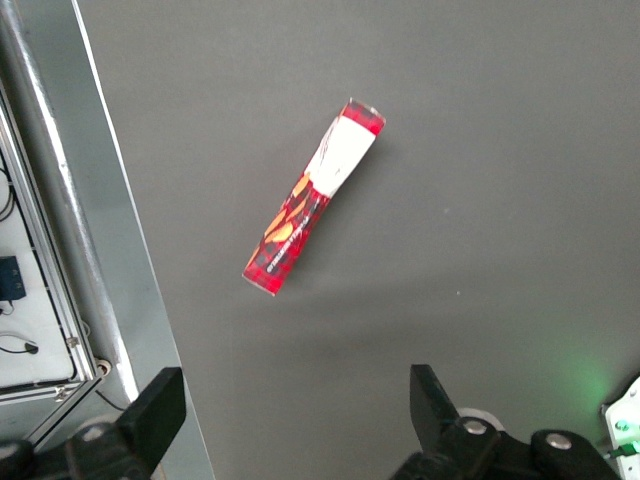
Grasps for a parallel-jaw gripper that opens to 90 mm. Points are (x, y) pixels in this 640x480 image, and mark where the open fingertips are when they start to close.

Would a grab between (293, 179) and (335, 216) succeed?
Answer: Yes

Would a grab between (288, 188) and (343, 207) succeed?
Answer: Yes

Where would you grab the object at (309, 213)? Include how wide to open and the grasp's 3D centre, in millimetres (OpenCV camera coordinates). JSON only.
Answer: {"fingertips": [[289, 185], [335, 220]], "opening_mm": 60, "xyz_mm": [-11, -44, 403]}

